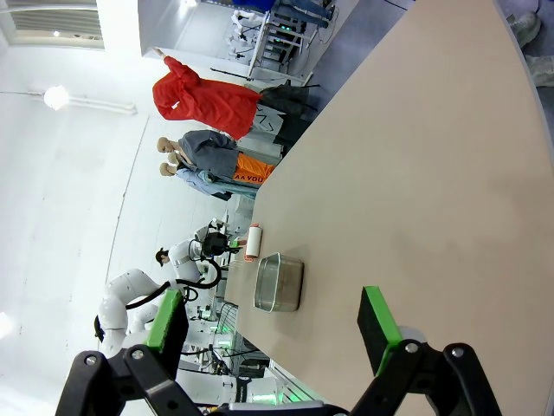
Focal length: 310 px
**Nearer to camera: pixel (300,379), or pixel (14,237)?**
Closer: pixel (300,379)

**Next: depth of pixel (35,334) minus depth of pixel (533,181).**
3184 mm more distance.

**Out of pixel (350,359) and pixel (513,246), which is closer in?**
Pixel (513,246), by the look of it.

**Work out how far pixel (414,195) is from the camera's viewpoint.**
About 342 mm.

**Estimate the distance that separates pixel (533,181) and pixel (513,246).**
It comes to 54 mm.

